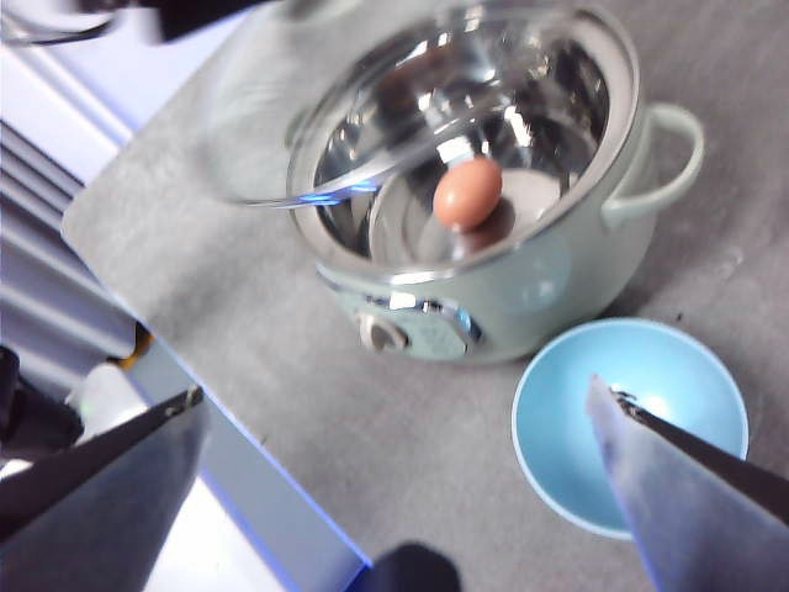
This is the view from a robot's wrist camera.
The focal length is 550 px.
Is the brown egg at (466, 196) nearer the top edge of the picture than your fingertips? yes
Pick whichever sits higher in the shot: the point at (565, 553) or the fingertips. the fingertips
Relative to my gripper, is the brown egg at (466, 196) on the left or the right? right
